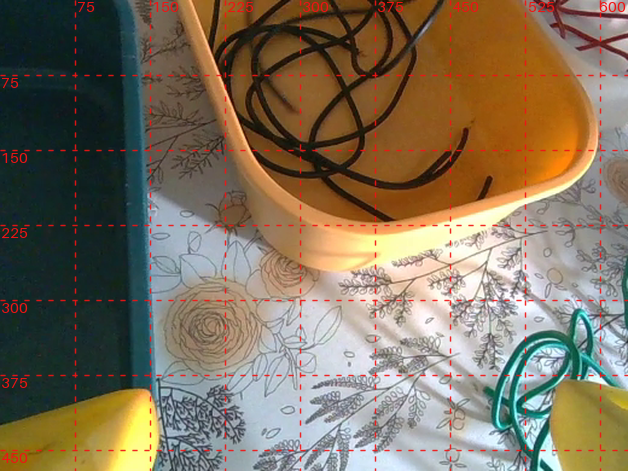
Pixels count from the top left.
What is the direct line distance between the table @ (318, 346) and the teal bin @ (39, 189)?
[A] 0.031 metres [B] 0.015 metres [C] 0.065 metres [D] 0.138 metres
D
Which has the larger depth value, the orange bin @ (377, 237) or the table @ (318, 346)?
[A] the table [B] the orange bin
A
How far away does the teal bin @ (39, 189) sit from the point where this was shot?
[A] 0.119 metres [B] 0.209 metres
B
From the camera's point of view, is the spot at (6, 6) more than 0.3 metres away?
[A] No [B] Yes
A
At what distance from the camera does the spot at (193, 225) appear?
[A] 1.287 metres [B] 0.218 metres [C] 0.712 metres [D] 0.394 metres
B
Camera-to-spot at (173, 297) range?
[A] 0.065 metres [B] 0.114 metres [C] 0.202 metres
C
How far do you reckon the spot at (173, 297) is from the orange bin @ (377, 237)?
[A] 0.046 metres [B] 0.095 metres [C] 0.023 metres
B
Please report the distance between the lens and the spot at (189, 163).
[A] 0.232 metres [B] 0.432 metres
A
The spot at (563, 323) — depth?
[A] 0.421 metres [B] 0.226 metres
B
